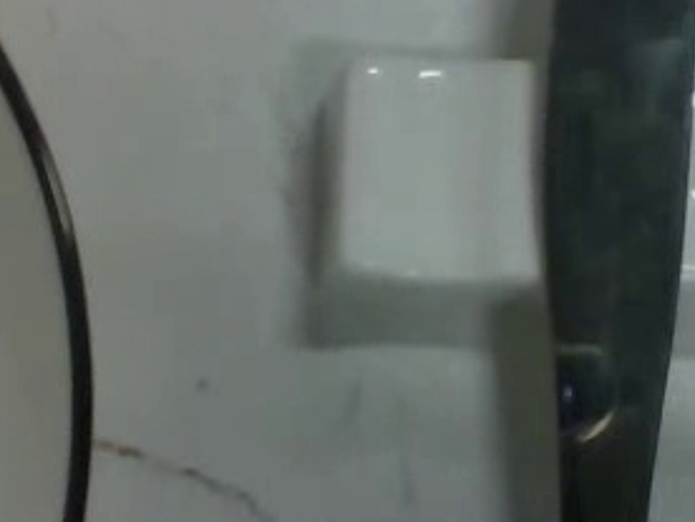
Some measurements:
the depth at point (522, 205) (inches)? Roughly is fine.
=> approximately 8 inches
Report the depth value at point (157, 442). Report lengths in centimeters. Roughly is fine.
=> approximately 20 centimeters
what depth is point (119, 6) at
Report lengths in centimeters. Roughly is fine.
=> approximately 22 centimeters
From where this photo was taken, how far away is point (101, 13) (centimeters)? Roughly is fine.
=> approximately 21 centimeters
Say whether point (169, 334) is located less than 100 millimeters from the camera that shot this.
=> no
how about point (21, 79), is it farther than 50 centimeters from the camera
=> no
